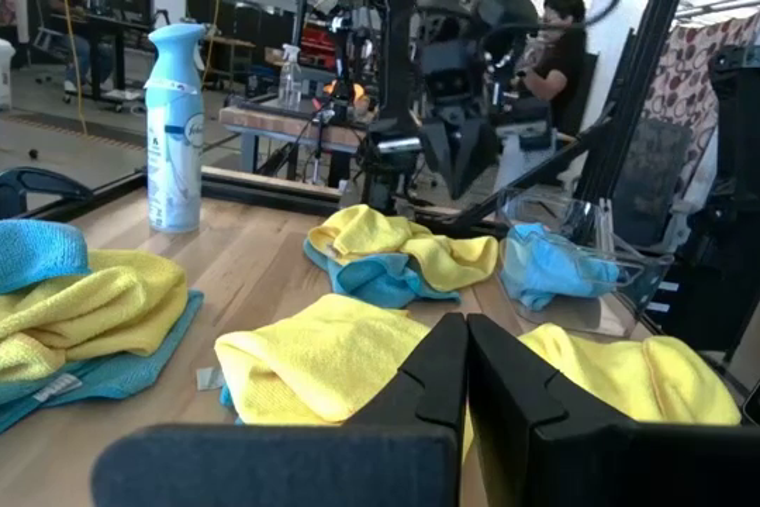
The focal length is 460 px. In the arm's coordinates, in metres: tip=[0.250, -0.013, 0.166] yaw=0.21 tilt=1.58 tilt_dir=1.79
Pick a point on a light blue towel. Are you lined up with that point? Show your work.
Light blue towel: at (28, 251)
Spot straight below the gripper: below the image
Error right in the image ~ -0.280 m
Error up in the image ~ 0.202 m
Image right, in the arm's axes = (cos(yaw), sin(yaw)) = (cos(0.21), sin(0.21)) = (0.978, 0.208)
Image up, in the arm's axes = (-sin(yaw), cos(yaw)) = (-0.208, 0.978)
Move = error right * image right + error up * image up = -0.280 * (0.978, 0.208) + 0.202 * (-0.208, 0.978) = (-0.316, 0.139) m
Goal = tip + move = (0.250, -0.013) + (-0.316, 0.139) = (-0.066, 0.126) m
Length of the move = sqrt((-0.316)**2 + 0.139**2) = 0.345 m
Lined up (within 0.02 m)? 0.345 >= 0.02, so no
